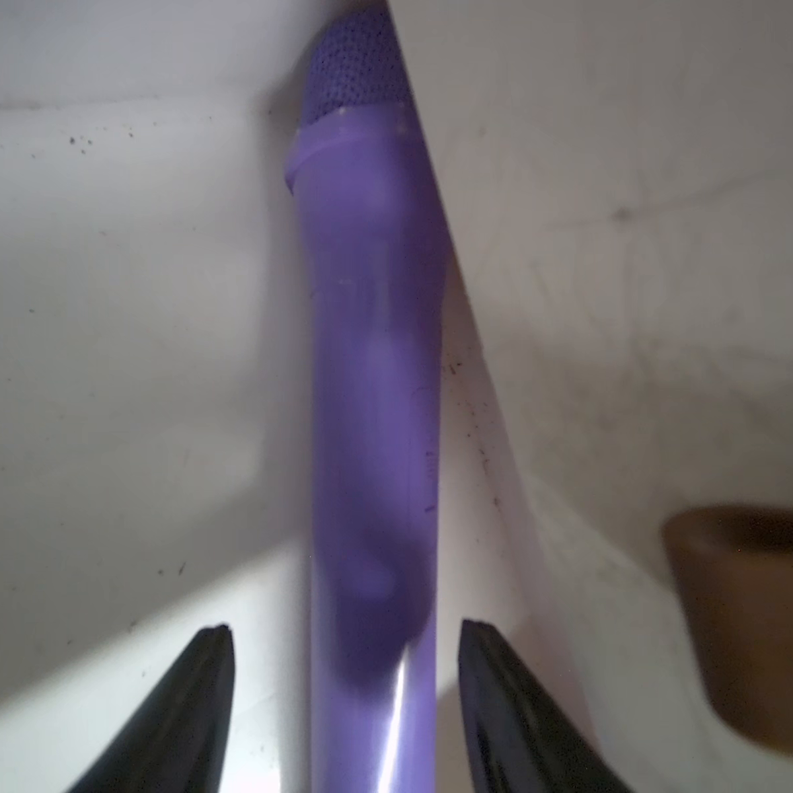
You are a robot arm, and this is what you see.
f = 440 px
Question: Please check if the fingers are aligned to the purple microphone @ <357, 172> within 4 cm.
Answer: No.

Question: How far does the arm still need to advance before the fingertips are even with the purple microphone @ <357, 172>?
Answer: Around 4.4 cm.

